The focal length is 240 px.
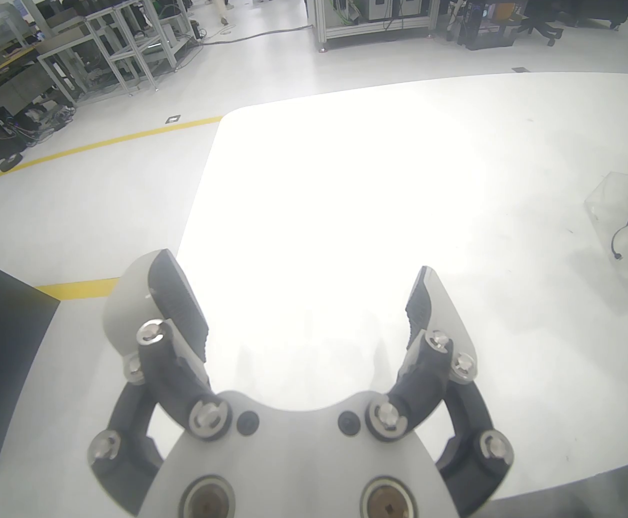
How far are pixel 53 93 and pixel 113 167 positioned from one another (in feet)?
8.991

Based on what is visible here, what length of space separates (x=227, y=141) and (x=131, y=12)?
436.3 centimetres

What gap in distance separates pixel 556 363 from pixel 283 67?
10.491 feet

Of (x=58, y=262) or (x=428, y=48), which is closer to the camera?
(x=58, y=262)

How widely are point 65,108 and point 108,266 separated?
3.229 metres

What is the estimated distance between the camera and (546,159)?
0.311 meters

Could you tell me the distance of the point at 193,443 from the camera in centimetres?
5.4

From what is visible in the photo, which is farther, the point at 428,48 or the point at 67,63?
the point at 67,63

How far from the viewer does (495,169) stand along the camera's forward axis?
1.014 feet

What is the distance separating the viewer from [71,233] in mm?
1486

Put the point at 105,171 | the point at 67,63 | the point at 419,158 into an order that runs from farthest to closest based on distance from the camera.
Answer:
the point at 67,63 → the point at 105,171 → the point at 419,158

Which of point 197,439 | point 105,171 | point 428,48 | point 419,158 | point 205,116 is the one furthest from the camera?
point 428,48

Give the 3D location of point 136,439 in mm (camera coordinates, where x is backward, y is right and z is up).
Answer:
(-62, -51, -52)

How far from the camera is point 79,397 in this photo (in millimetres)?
919

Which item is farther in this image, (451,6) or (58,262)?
(451,6)

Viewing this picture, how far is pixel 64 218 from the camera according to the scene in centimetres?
158.8

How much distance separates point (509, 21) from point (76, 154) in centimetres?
444.2

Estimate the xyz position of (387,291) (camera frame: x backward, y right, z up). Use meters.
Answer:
(-0.229, 0.070, -0.031)

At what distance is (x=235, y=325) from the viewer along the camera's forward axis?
22.4 centimetres

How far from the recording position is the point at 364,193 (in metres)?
0.308

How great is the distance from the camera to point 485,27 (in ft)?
6.805

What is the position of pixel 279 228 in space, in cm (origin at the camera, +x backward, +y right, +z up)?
(-28.8, -4.2, 3.7)

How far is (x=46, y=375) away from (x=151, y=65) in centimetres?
387.4
